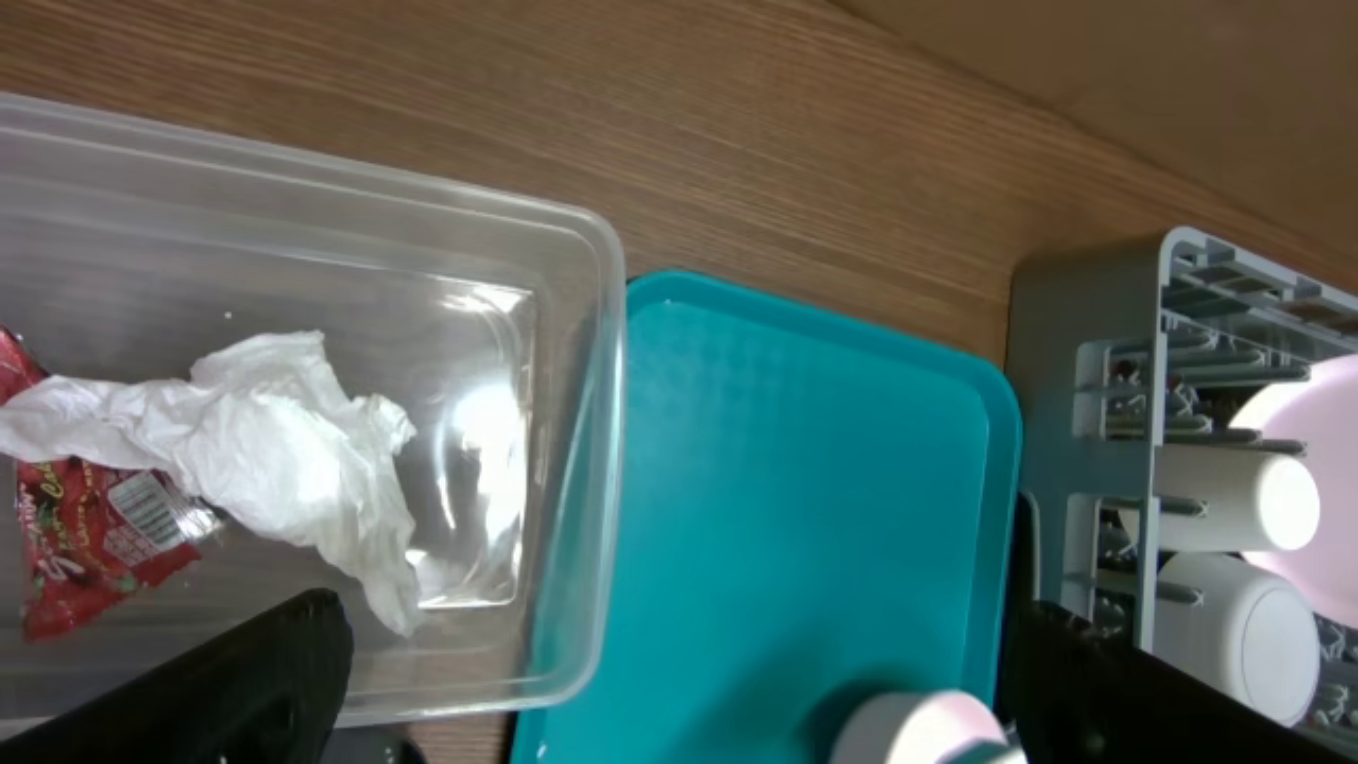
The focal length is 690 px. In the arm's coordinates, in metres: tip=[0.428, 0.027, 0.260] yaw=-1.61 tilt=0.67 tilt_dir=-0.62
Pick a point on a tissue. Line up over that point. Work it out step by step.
Tissue: at (276, 446)
Spot straight below the gripper: (464, 497)
Offset right in the picture ≈ -0.076 m
Offset up in the picture ≈ 0.024 m
Picture right, in the arm's axes = (cos(yaw), sin(yaw)) = (cos(-1.61), sin(-1.61)) = (-0.039, -0.999)
Picture up, in the arm's axes = (-sin(yaw), cos(yaw)) = (0.999, -0.039)
Move = offset right × picture right + offset up × picture up = -0.076 × (-0.039, -0.999) + 0.024 × (0.999, -0.039) = (0.027, 0.075) m
Target = tip + move = (0.428, 0.027) + (0.027, 0.075) = (0.455, 0.102) m
Length of the move = √(0.027² + 0.075²) = 0.080 m
Lined up to begin with (within 0.02 m)? 0.080 ≥ 0.02, so no
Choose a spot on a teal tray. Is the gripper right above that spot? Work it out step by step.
Teal tray: at (822, 457)
Spot straight below the gripper: (464, 497)
Offset right in the picture ≈ 0.207 m
Offset up in the picture ≈ 0.020 m
Picture right, in the arm's axes = (cos(yaw), sin(yaw)) = (cos(-1.61), sin(-1.61)) = (-0.039, -0.999)
Picture up, in the arm's axes = (-sin(yaw), cos(yaw)) = (0.999, -0.039)
Move = offset right × picture right + offset up × picture up = 0.207 × (-0.039, -0.999) + 0.020 × (0.999, -0.039) = (0.012, -0.208) m
Target = tip + move = (0.428, 0.027) + (0.012, -0.208) = (0.440, -0.181) m
Length of the move = √(0.012² + (-0.208)²) = 0.208 m
Lined up (within 0.02 m)? 0.208 ≥ 0.02, so no
